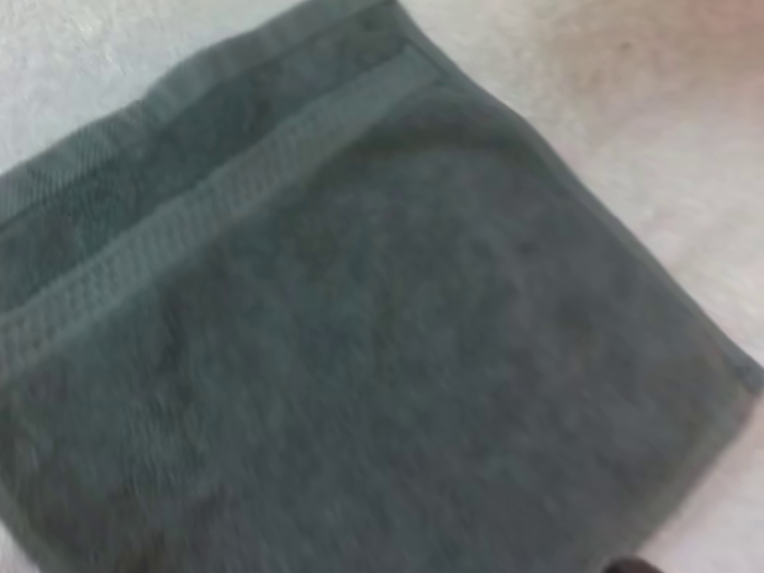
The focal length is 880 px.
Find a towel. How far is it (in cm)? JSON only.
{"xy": [321, 315], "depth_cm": 34.9}
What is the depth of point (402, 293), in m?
0.360
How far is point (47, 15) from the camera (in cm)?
34.7
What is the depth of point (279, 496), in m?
0.323
